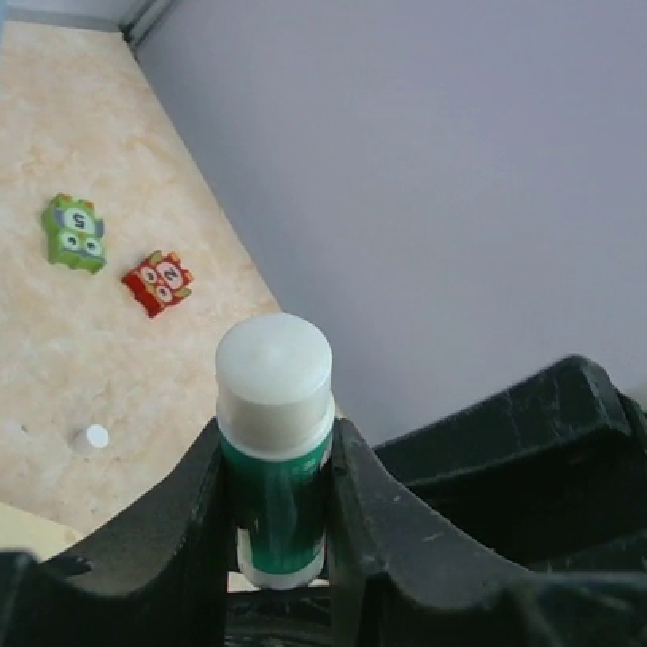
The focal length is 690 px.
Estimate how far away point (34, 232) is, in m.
0.61
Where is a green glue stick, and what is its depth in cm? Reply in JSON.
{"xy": [272, 358], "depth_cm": 10.5}
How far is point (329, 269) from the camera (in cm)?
84.7
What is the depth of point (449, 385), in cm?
80.5
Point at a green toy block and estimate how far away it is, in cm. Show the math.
Location: (70, 223)
Endpoints: (49, 235), (103, 233)
Size in the image = sqrt((103 - 49)^2 + (235 - 233)^2) = 54 px
True size: about 5.0 cm
Distance from the camera = focal length * true size / size in the image = 690 * 5.0 / 54 = 63.9 cm
